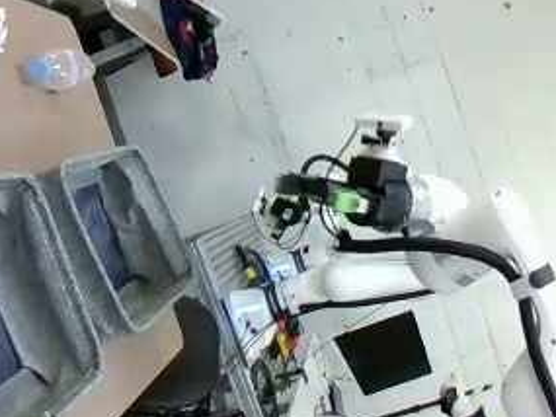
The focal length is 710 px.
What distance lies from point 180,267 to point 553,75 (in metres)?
2.957

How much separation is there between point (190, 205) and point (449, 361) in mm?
1615

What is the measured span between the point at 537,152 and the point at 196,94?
179.5 cm

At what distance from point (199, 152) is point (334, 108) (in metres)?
0.740

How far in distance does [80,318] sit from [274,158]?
9.810 feet

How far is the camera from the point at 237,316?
2.090 metres

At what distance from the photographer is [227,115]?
3657 millimetres

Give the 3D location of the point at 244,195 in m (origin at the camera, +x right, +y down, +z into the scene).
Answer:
(-0.171, -0.067, 3.693)

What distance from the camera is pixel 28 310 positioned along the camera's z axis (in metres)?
0.684

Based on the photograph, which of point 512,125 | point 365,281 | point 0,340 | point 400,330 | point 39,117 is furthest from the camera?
point 512,125

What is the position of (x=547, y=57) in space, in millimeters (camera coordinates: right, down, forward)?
(1388, -784, 3420)

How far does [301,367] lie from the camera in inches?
99.32

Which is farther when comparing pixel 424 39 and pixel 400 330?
pixel 424 39

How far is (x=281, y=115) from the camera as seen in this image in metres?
3.622

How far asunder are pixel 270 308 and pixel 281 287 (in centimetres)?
7.8

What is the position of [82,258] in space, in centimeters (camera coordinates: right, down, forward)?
(-21.7, 5.5, 76.8)

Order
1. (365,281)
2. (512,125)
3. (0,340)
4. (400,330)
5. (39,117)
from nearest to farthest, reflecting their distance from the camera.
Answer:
(0,340), (39,117), (365,281), (400,330), (512,125)

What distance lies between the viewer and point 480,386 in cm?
362.8

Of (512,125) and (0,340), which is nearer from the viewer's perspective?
(0,340)

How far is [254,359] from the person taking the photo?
2146 millimetres

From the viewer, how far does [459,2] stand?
11.312 ft

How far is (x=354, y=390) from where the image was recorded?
3.319 metres

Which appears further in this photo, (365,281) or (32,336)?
(365,281)
